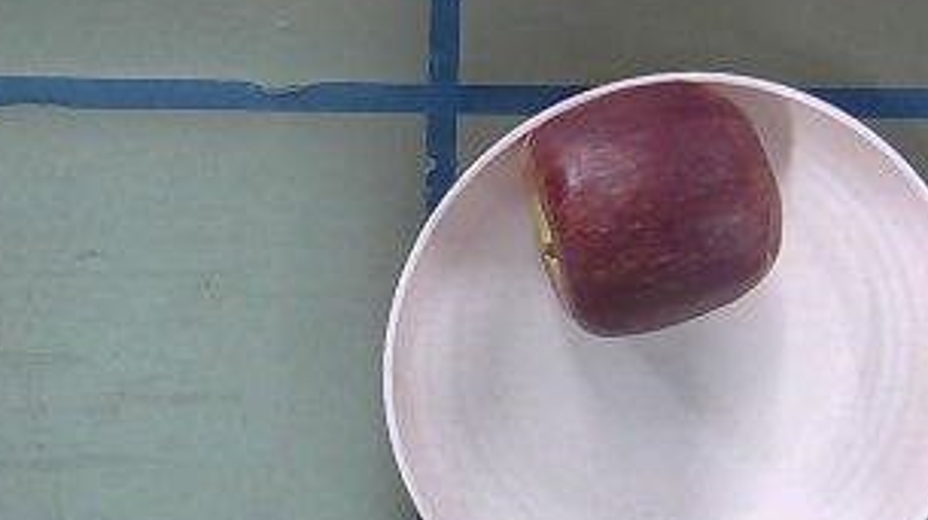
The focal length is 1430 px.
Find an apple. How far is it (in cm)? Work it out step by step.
Pixel: (658, 220)
Endpoints: (539, 233), (775, 174)
Apparent span = √((775 - 539)² + (233 - 174)²) = 243 px
True span ≈ 7.0 cm
Depth = focal length · true span / apparent span = 1430 · 7.0 / 243 = 41.2 cm
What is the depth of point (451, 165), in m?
0.482
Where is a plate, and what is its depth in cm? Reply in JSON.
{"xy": [686, 488], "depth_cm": 50.0}
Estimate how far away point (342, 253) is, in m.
0.487
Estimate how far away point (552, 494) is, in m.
0.497
